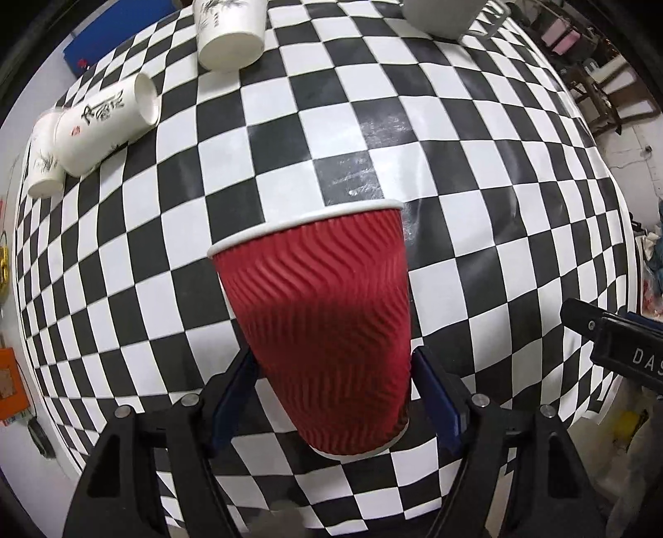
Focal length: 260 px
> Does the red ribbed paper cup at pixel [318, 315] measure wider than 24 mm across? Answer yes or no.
yes
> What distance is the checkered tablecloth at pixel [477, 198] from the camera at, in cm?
Depth: 13.1 cm.
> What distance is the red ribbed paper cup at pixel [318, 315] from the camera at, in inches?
Estimated at 2.9 in.
